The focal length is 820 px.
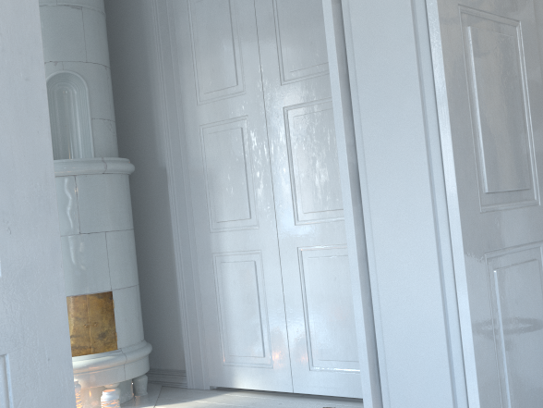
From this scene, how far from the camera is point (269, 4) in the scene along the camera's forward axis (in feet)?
13.8

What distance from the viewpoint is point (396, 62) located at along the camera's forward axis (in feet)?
7.76

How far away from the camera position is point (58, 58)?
4.39 m

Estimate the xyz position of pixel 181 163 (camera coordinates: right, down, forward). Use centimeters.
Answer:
(-52, -23, 470)

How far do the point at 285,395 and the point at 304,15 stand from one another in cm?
196

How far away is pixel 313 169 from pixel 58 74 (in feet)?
4.90

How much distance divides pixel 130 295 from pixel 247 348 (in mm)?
706

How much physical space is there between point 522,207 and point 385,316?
1.85 ft

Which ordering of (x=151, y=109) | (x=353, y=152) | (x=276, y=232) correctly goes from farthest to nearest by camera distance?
(x=151, y=109), (x=276, y=232), (x=353, y=152)

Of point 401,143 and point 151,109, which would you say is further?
point 151,109

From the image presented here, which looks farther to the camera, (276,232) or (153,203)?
(153,203)

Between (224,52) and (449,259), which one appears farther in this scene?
(224,52)

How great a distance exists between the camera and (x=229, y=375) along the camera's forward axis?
454cm

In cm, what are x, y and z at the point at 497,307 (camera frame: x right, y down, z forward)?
(66, 30, 238)

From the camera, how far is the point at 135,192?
508 cm

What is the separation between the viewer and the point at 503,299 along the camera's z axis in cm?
240

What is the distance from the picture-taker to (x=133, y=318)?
4.52 metres

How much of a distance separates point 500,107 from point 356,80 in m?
0.45

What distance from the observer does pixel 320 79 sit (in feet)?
13.2

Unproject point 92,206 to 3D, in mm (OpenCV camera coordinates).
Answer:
(-948, 14, 4363)

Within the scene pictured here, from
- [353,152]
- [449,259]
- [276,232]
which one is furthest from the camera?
[276,232]

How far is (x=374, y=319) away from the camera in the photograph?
2481mm

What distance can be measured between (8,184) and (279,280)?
310 cm
